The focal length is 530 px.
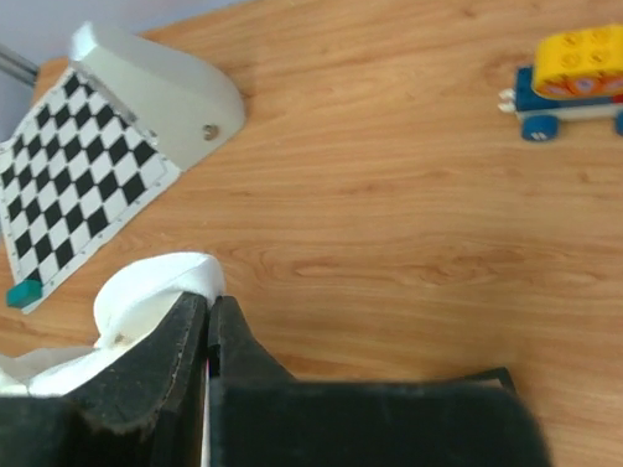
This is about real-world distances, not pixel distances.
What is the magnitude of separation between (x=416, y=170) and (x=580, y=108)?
13.7 centimetres

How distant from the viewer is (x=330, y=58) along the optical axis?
59.4 cm

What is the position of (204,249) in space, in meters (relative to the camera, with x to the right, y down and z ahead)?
(-0.124, 0.019, 0.604)

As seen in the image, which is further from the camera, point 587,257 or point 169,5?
point 169,5

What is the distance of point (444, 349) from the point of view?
465 mm

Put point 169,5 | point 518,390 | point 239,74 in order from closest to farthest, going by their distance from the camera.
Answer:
point 518,390 < point 239,74 < point 169,5

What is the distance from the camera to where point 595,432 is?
0.407m

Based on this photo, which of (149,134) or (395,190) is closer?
(395,190)

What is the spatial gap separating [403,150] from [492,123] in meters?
0.080

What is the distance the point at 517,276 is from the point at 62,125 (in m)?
0.681

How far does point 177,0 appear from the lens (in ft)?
2.311

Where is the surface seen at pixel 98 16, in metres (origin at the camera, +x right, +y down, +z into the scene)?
(-0.313, -0.320, 0.744)

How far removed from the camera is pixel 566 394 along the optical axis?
420 mm

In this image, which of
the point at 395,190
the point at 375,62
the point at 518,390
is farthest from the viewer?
the point at 375,62

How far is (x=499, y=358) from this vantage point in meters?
0.446

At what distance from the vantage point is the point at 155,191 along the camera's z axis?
66.2 centimetres

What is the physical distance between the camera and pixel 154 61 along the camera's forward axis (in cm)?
52.9

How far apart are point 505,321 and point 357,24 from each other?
1.129 ft

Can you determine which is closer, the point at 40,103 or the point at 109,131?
the point at 109,131

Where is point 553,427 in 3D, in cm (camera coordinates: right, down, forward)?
(17.5, 14.3, 41.8)

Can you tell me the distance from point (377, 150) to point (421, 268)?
127 mm

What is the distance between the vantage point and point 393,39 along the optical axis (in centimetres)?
56.4

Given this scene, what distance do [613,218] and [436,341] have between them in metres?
0.162
